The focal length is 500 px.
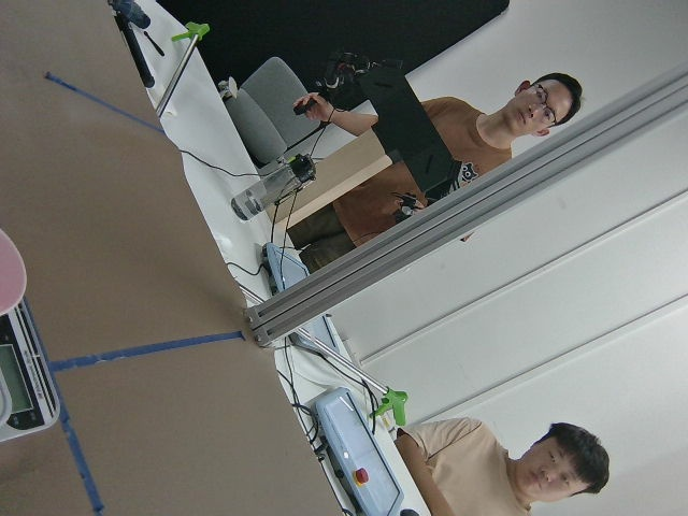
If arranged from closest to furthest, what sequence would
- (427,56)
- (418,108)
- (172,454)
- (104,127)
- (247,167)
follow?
1. (172,454)
2. (104,127)
3. (418,108)
4. (247,167)
5. (427,56)

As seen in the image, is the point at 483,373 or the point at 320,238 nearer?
the point at 320,238

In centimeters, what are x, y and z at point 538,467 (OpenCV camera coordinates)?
(59.3, 64.8, 152.7)

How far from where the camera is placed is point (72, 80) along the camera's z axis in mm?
709

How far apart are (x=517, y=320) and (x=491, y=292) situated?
18.7 centimetres

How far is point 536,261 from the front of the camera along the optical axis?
98.75 inches

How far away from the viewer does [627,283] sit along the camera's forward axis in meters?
2.38

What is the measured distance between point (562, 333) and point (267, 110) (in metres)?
1.90

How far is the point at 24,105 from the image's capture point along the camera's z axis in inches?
23.11

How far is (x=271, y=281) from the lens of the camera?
1.22 m

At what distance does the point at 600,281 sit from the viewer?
2.42m

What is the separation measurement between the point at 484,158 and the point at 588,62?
1.14 m

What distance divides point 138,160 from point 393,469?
992 mm

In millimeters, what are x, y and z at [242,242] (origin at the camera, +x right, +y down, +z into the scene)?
(-252, -34, 1222)

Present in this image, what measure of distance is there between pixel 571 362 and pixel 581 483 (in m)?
1.05

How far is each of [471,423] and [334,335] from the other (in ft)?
1.95

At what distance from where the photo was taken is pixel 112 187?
66.1 centimetres

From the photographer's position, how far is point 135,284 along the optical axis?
60.1 centimetres

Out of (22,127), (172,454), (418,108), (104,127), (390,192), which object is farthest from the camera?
(390,192)

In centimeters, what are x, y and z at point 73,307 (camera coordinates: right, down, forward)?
(-27.1, 5.2, 49.6)

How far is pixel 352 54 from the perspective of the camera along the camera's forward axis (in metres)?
1.55

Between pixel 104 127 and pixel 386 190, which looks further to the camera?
pixel 386 190

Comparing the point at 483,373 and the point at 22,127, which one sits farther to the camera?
the point at 483,373
